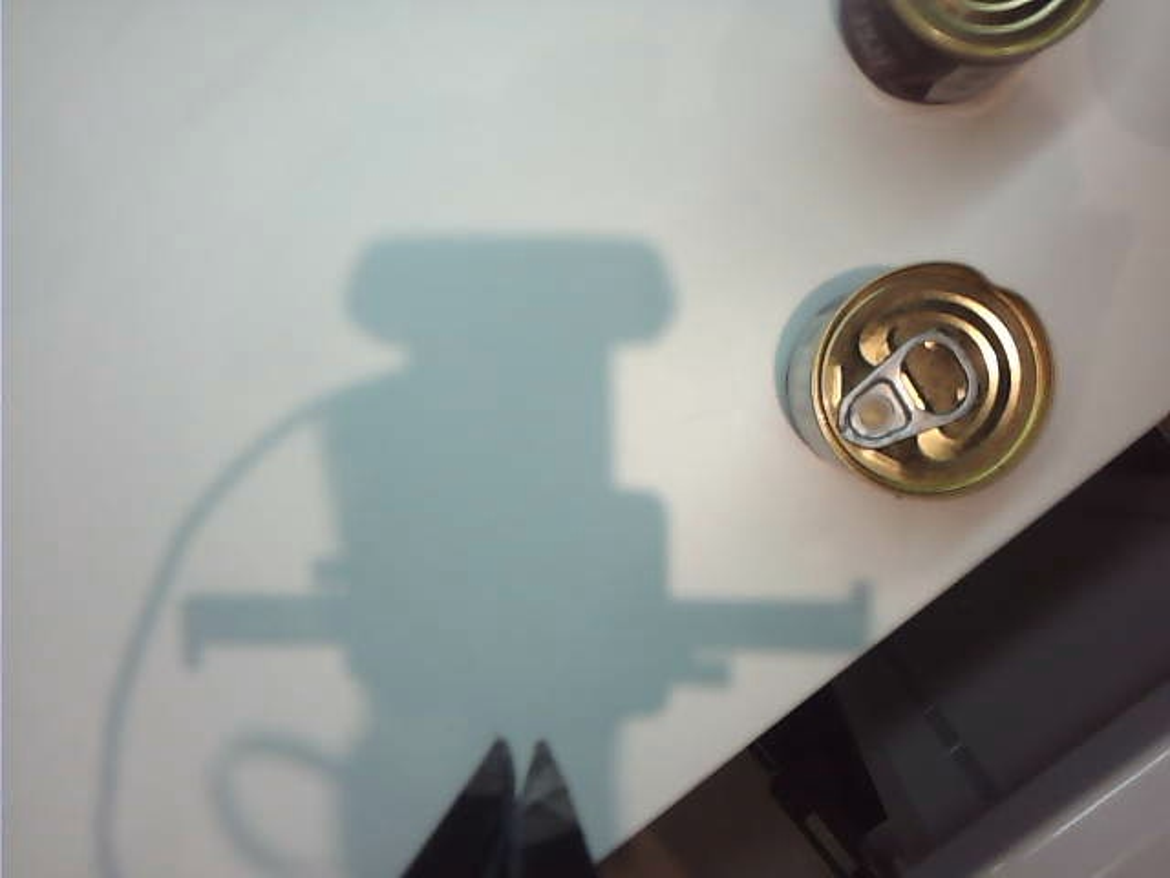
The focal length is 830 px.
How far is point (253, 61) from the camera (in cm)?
22.8
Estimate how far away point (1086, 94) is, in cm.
21.9
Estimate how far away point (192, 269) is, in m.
0.23
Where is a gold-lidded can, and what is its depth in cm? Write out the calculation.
Position in the image: (916, 385)
Edge pixels: (868, 477), (975, 271)
Span in pixels = √((975 - 868)² + (477 - 271)²) = 232 px
Real span ≈ 5.2 cm
Depth = focal length · real span / span in pixels = 830 · 5.2 / 232 = 18.6 cm
